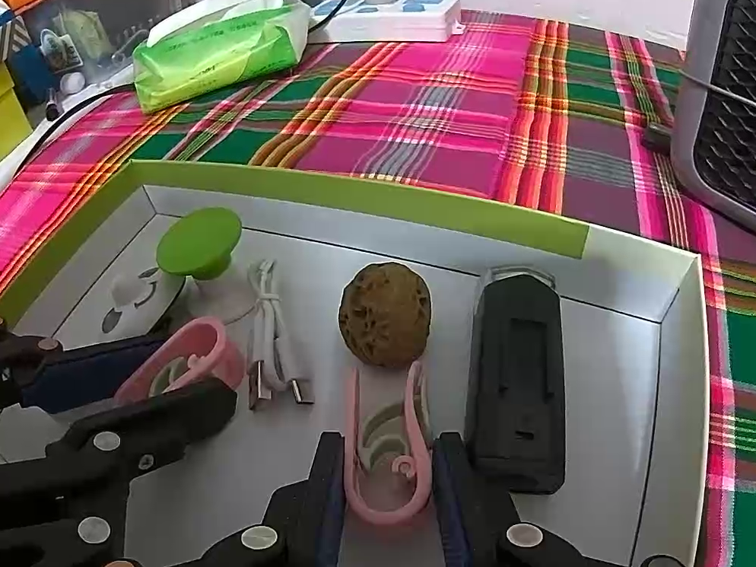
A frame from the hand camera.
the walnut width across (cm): 2.7
